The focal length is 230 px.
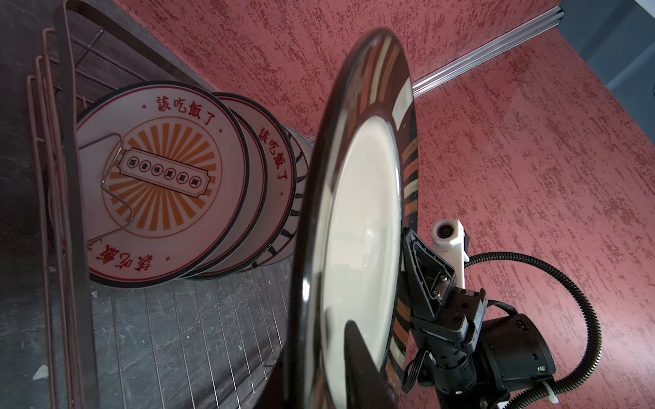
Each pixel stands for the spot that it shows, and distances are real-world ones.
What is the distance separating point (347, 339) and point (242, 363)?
1.132 ft

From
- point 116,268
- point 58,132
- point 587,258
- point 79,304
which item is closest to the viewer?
point 79,304

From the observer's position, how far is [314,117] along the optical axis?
79.6 centimetres

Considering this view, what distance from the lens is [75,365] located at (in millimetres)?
122

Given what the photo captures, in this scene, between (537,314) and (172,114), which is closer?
(172,114)

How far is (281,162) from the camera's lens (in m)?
0.26

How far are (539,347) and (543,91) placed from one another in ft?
2.52

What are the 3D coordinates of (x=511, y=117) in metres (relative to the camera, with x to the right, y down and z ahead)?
(0.567, -0.245, 0.699)

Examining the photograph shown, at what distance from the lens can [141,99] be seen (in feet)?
0.74

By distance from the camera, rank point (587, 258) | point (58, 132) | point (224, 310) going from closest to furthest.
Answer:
point (58, 132) → point (224, 310) → point (587, 258)

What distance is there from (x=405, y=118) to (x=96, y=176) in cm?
27.9

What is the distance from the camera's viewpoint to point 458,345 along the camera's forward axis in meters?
0.21

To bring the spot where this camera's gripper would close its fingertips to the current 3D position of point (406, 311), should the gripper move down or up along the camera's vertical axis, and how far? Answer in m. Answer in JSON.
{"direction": "down", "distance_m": 0.049}

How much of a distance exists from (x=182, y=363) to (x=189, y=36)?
538mm

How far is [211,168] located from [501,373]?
354 mm

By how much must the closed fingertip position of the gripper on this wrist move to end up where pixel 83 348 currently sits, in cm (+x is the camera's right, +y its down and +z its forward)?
(-13.0, 2.3, 3.0)

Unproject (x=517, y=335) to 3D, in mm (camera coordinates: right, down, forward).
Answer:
(206, 132, 246)

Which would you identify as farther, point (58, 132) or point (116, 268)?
point (116, 268)

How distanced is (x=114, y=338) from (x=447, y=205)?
77.4cm

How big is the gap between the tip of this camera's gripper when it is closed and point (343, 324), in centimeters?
3.4

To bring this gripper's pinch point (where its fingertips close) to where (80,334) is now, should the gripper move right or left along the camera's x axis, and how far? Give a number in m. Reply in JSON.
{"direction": "left", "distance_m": 0.133}

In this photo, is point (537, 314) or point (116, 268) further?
point (537, 314)

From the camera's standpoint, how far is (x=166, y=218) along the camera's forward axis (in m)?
0.21

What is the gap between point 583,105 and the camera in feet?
2.11

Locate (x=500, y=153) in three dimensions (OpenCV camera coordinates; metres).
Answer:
(0.528, -0.139, 0.691)

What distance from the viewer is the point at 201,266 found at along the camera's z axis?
0.22 m

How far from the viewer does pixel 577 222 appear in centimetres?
59.9
